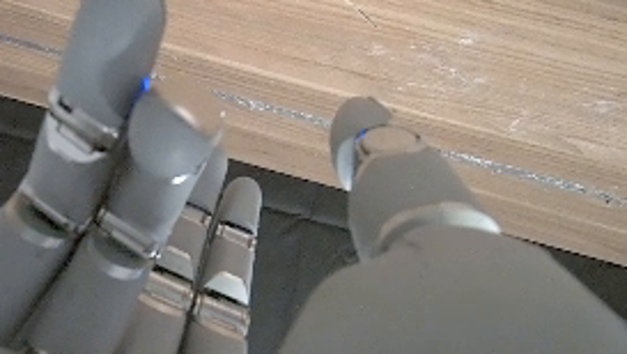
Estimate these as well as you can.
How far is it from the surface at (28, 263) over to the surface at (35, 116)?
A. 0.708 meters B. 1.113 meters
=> A
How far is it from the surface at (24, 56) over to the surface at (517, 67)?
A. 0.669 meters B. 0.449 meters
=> B
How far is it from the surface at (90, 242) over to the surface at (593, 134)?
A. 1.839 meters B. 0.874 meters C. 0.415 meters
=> C
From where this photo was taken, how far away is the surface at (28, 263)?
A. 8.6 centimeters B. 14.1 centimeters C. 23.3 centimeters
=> A
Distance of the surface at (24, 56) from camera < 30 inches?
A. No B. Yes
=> B
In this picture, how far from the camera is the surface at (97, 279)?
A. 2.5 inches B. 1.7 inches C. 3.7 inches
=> C
